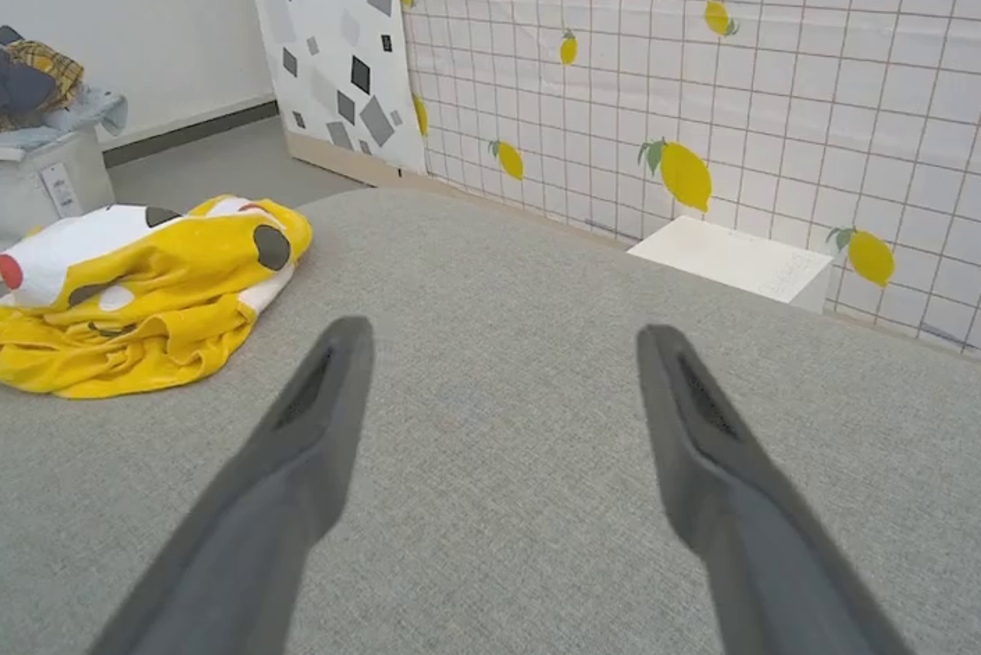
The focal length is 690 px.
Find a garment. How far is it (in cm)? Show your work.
Position in the image: (141, 284)
Edge pixels: (110, 206), (125, 392)
Size in pixels = sqrt((125 - 110)^2 + (392 - 206)^2) = 187 px
Real size: about 10.7 cm
Distance = focal length * real size / size in pixels = 690 * 10.7 / 187 = 39.5 cm
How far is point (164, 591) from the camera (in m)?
0.066
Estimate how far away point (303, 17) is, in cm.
147.5
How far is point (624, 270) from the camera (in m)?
0.461
